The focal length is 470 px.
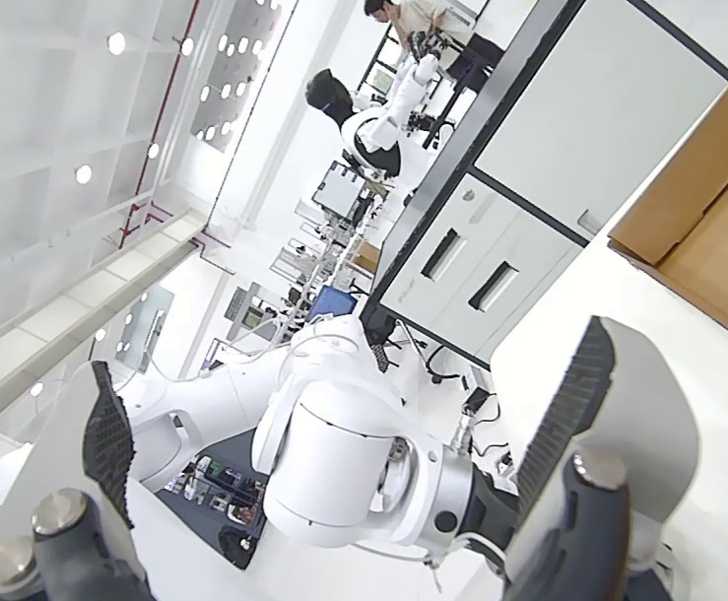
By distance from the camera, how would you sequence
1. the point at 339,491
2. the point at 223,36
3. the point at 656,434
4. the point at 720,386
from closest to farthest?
the point at 656,434 → the point at 339,491 → the point at 720,386 → the point at 223,36

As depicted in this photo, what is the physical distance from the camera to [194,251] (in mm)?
6334

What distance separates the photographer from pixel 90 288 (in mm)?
5797

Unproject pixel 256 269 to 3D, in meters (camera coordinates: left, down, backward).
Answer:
(1.516, -0.395, -6.365)

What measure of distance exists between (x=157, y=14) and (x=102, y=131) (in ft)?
4.640

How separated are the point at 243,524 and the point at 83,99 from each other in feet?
15.291

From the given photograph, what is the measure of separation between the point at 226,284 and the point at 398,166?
4525mm

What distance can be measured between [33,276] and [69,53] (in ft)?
8.016

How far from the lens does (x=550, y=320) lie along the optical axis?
0.715 metres

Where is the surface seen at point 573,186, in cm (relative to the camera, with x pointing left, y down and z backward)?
(-39.6, -21.8, -93.0)

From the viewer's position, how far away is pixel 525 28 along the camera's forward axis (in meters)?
1.035

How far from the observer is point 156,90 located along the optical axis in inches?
234.06

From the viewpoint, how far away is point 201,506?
15.652ft

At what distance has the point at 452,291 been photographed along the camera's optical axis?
1011 millimetres

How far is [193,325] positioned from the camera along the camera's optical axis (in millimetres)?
6174

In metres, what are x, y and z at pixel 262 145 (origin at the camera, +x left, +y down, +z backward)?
(1.377, -1.976, -6.217)

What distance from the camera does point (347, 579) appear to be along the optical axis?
250.8cm

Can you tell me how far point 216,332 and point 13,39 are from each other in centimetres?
355.2

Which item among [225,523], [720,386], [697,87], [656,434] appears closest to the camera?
[656,434]

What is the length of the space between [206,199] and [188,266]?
0.969m

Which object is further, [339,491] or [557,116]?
[557,116]

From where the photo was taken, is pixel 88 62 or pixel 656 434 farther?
pixel 88 62

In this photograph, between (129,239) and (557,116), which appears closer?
(557,116)
